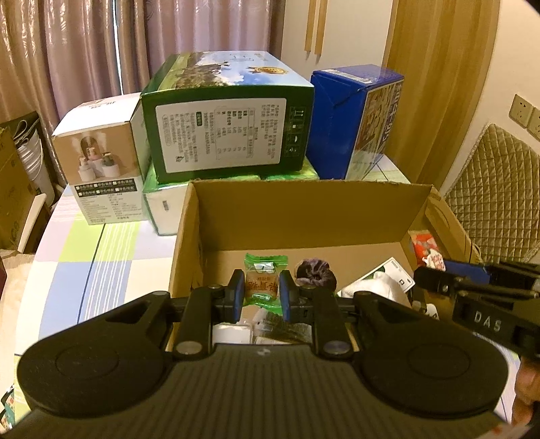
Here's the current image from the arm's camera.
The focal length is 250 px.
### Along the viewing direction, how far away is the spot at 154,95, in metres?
0.236 m.

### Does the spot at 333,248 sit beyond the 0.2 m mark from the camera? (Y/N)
Y

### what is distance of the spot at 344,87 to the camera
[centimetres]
Maybe 31.4 cm.

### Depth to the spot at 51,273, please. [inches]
Depth: 11.7 in.

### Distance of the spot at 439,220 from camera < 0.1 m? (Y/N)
N

